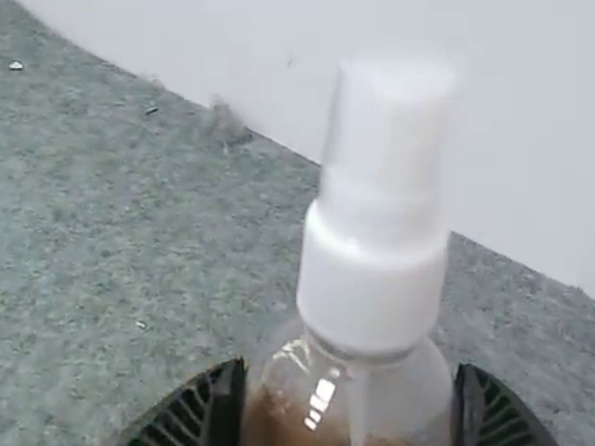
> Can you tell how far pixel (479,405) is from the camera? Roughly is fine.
114 millimeters
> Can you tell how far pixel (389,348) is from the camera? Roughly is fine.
108 millimeters
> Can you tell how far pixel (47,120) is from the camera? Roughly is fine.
370 millimeters
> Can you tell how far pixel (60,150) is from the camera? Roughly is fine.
350 millimeters
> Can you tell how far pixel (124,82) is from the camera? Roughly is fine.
410 millimeters
